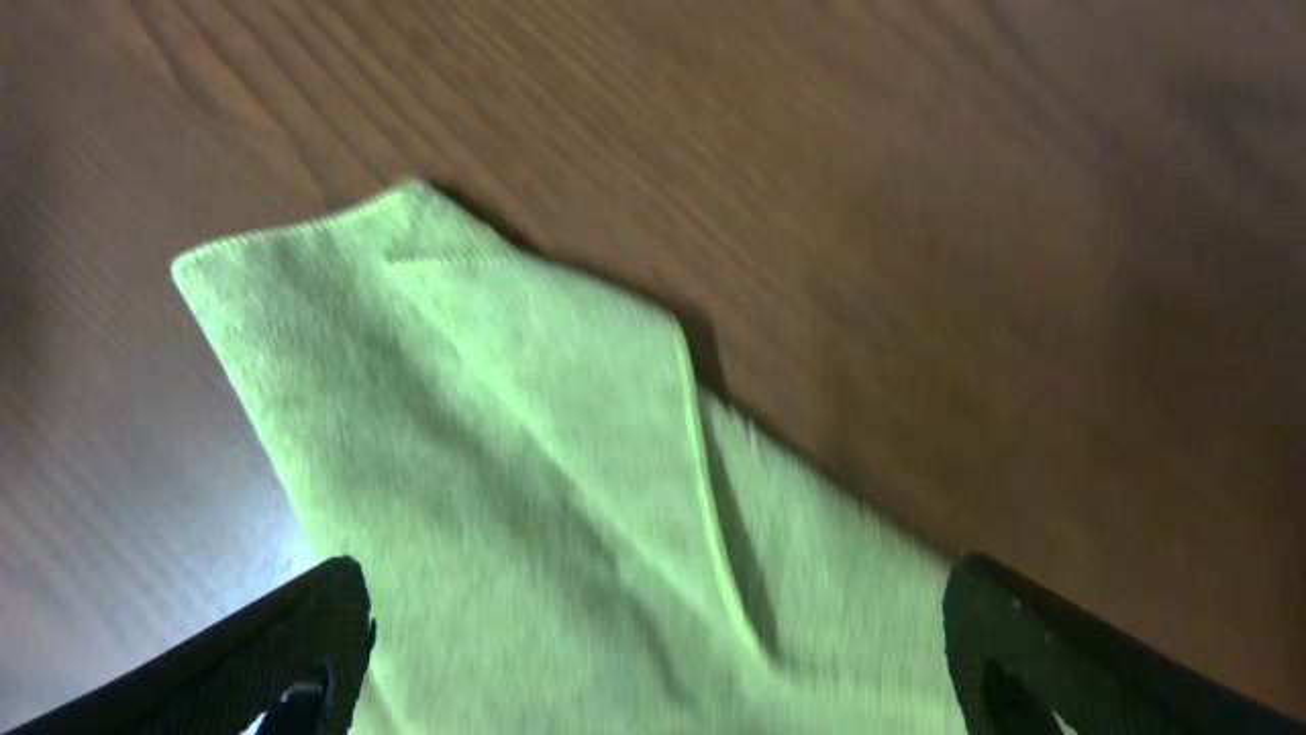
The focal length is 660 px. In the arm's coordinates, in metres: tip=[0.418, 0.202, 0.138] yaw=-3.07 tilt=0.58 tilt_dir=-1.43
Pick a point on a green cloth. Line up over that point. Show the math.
Green cloth: pixel (633, 580)
Where the gripper would land: (665, 523)
Error right in the image ≈ -0.011 m
Error up in the image ≈ -0.020 m
Image right, in the arm's axes = (cos(yaw), sin(yaw)) = (cos(-3.07), sin(-3.07)) = (-0.997, -0.072)
Image up, in the arm's axes = (-sin(yaw), cos(yaw)) = (0.072, -0.997)
Move = error right × image right + error up × image up = -0.011 × (-0.997, -0.072) + (-0.020) × (0.072, -0.997) = (0.010, 0.021) m
Target = tip + move = (0.418, 0.202) + (0.010, 0.021) = (0.428, 0.223) m
Distance to move = √(0.010² + 0.021²) = 0.023 m
Lined up to begin with (within 0.02 m)? 0.023 ≥ 0.02, so no
